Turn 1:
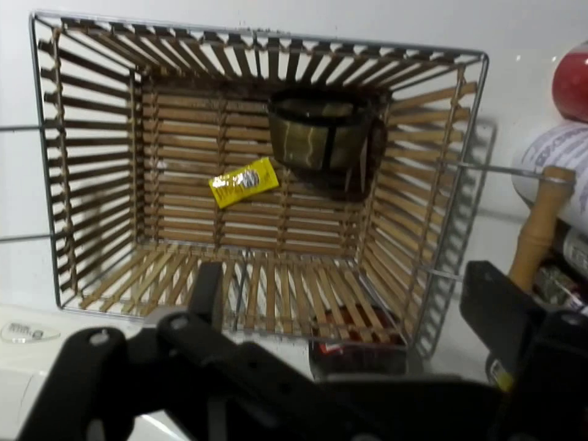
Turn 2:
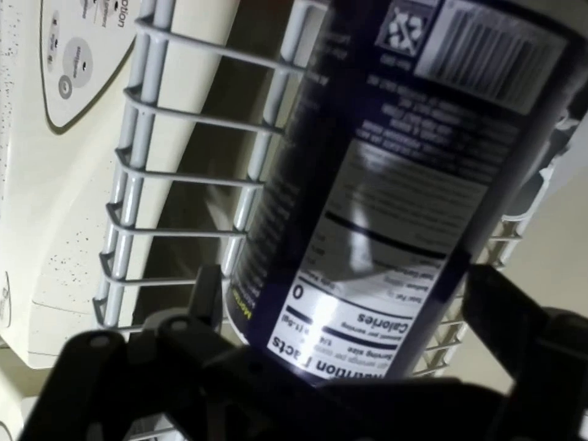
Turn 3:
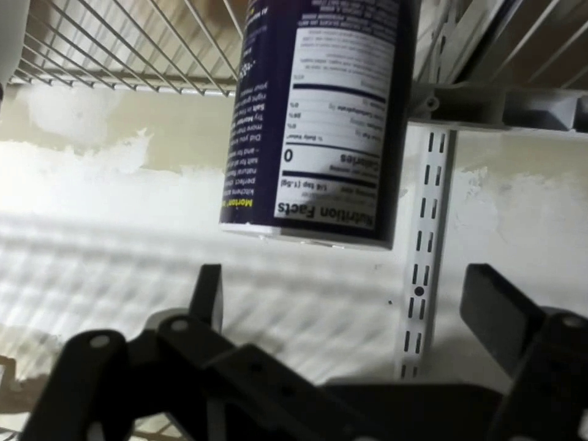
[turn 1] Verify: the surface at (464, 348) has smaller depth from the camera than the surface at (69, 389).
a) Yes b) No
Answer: b
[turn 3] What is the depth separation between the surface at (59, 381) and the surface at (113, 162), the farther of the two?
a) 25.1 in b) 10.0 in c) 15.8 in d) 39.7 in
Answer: c
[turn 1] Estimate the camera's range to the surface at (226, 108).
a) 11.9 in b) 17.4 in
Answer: b
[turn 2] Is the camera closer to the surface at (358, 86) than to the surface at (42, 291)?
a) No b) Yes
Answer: b
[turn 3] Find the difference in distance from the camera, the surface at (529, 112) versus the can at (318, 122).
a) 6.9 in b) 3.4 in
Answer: a
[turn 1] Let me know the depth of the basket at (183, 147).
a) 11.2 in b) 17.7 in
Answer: b
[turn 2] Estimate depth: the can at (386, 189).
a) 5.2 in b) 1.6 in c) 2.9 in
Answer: a
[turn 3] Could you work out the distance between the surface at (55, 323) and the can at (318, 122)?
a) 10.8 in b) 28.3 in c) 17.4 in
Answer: c
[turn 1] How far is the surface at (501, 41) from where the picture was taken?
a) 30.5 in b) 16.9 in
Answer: b
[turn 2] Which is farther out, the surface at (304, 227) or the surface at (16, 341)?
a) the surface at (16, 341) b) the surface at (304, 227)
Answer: a
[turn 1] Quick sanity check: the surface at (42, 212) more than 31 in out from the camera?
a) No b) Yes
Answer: a
